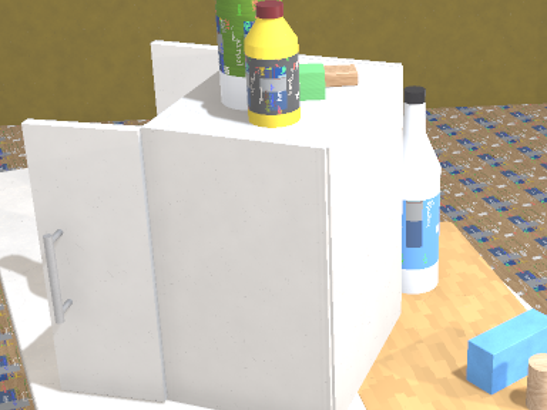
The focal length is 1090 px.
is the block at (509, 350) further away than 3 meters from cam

No.

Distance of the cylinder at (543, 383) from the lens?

Maybe 1.29 meters.

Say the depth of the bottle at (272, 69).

Looks like 1.17 meters.

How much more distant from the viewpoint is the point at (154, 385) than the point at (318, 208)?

0.18 meters more distance.

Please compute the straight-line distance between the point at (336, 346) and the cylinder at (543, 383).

Approximately 0.26 meters.

